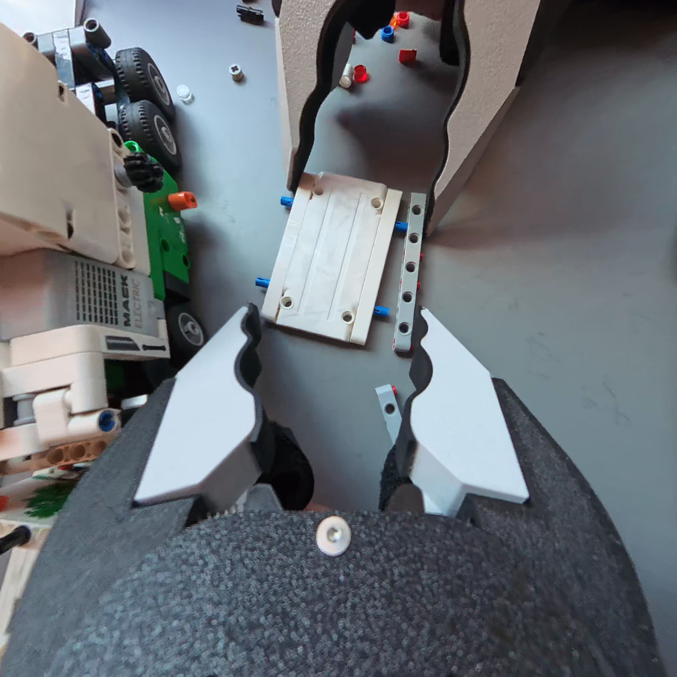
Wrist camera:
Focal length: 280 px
What's the z-distance of the point at (150,447) from the camera in cm? No need to be exact. Digits only. 7
Camera distance of the point at (140,98) in cm? No need to be exact. Digits only. 15
is the camera less than 40 cm away from the point at (349,342) yes
what depth is the point at (396,362) at
Answer in cm. No need to be exact. Digits only. 15
